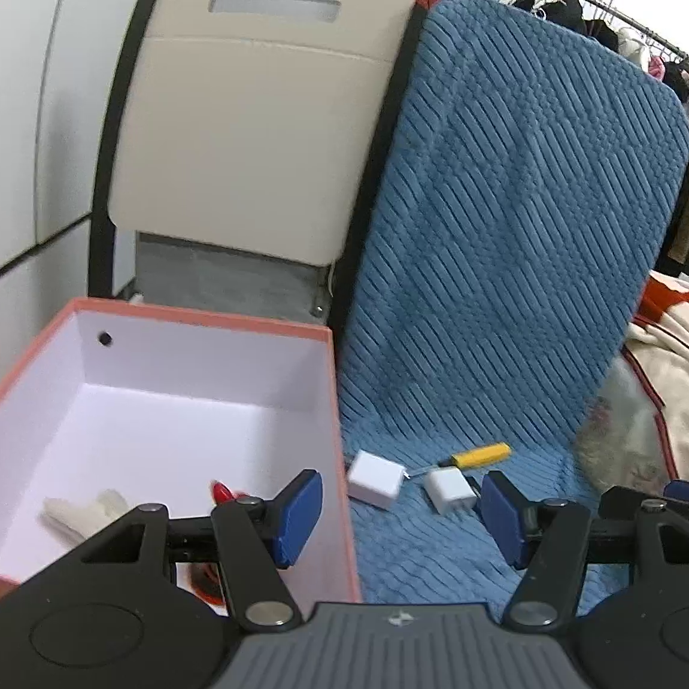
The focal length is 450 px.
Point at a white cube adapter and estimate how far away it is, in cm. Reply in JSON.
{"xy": [375, 479], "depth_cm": 44.5}
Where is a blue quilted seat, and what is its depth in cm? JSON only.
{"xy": [538, 160], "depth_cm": 43.2}
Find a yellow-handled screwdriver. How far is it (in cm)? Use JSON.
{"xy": [488, 455], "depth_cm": 55.0}
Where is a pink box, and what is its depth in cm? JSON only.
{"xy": [192, 398], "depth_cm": 49.7}
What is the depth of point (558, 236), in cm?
47.7
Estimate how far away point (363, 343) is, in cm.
50.5
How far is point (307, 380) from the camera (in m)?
0.51
